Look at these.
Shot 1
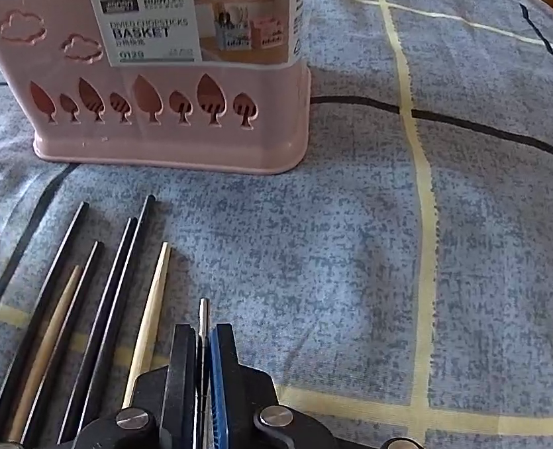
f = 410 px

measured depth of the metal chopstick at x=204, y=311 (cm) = 14
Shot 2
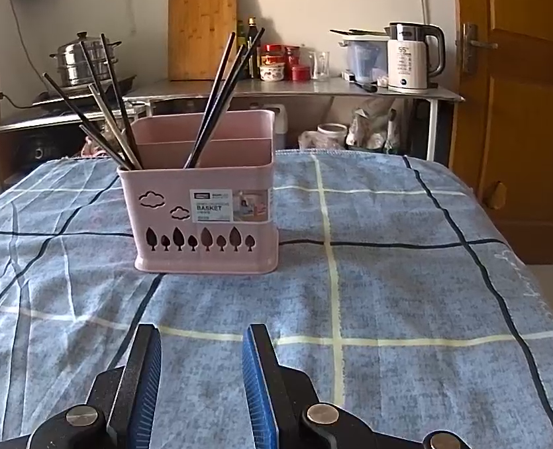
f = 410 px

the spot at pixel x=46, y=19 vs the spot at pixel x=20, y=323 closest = spot at pixel x=20, y=323
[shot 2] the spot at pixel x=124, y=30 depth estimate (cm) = 163
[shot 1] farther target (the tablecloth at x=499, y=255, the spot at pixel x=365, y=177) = spot at pixel x=365, y=177
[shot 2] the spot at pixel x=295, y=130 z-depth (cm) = 176
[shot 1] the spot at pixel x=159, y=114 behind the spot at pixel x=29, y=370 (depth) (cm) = 4
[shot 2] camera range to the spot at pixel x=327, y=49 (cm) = 165
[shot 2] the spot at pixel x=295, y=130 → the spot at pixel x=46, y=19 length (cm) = 133
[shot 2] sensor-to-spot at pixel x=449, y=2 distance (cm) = 151
